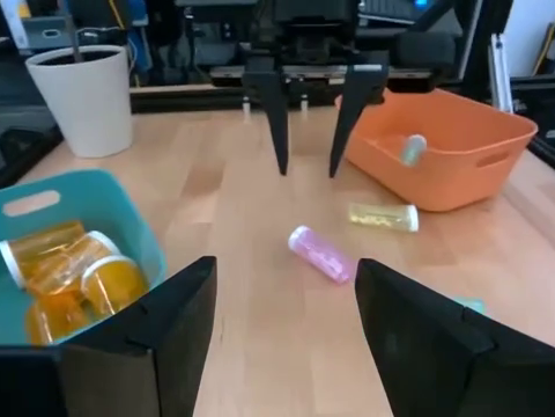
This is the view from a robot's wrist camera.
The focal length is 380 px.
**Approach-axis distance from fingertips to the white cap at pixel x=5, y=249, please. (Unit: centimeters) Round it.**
approximately 20 cm

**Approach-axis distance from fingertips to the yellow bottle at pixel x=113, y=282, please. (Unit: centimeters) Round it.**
approximately 16 cm

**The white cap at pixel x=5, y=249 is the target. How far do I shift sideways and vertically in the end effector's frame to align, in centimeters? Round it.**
left by 23 cm and down by 9 cm

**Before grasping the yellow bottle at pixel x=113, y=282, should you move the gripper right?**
no

